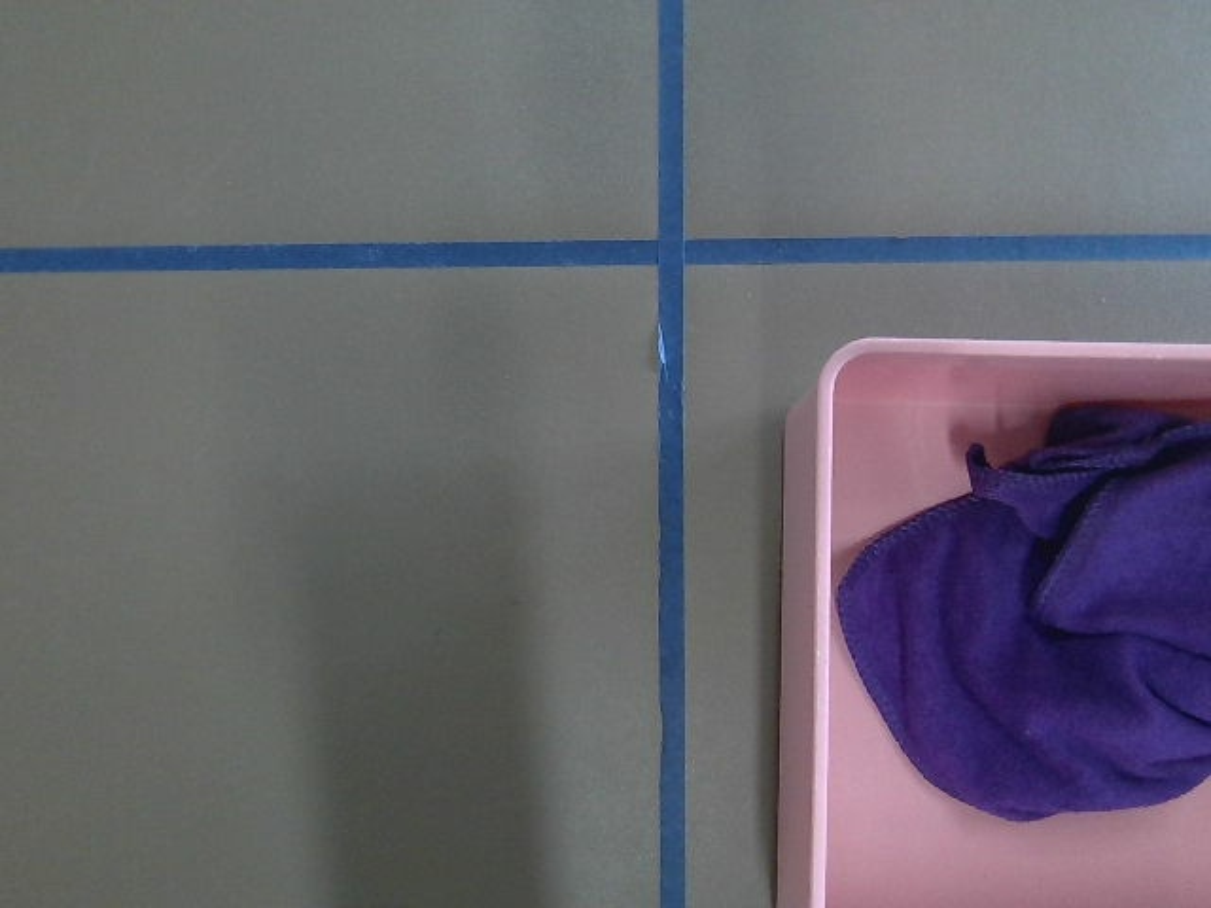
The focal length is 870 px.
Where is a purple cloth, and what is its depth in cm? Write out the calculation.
Pixel: (1028, 623)
Opposite edges: (1024, 456), (1024, 820)
Apparent span = 820 − 456 = 364 px
Actual span ≈ 13.6 cm
Distance from the camera = focal length × actual span / apparent span = 870 × 13.6 / 364 = 32.5 cm
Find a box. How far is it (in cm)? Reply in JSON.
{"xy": [873, 837], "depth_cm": 34.4}
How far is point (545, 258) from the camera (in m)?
0.350
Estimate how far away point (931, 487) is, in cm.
34.2
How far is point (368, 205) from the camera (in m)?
0.352
